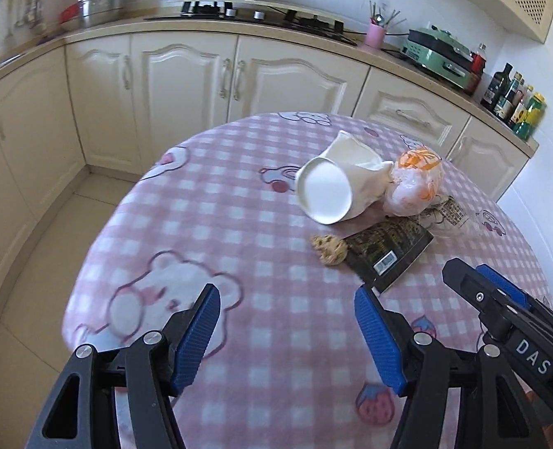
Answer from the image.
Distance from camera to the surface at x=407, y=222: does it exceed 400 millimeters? No
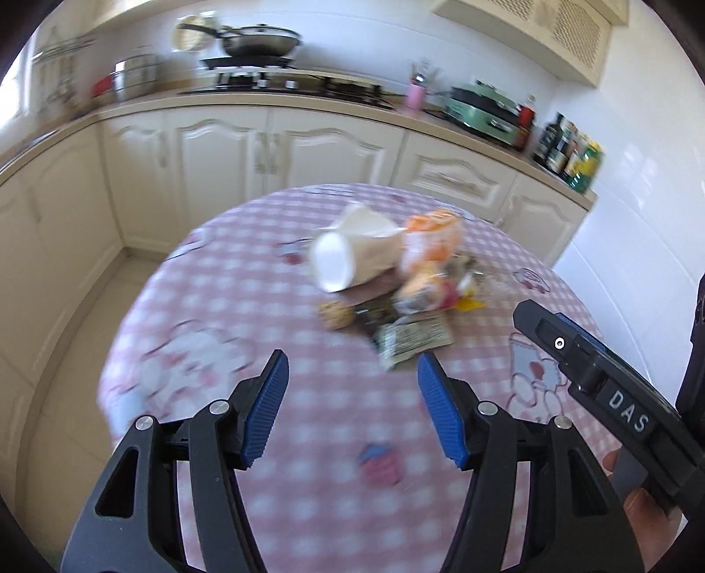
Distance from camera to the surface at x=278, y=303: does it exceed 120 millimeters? Yes
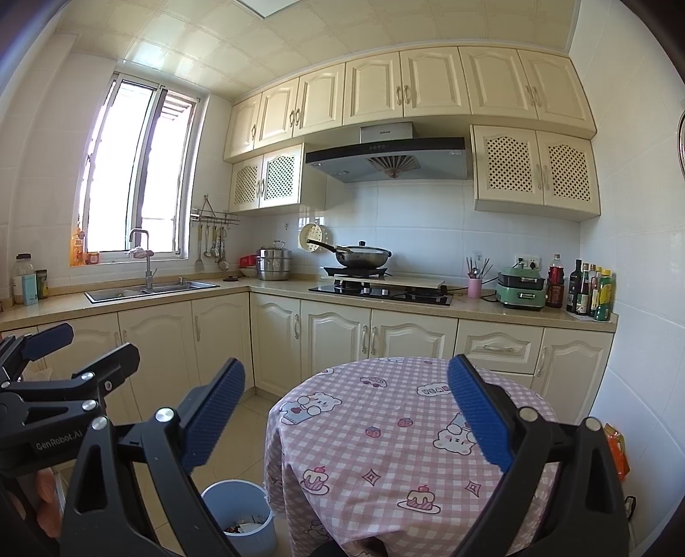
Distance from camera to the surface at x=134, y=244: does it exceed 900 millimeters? Yes
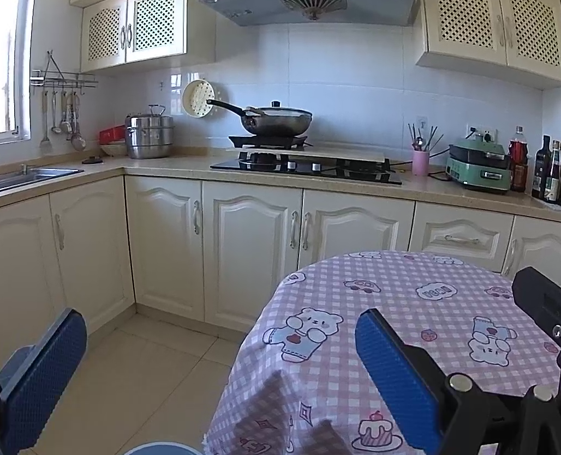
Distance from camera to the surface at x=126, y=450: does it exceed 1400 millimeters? No
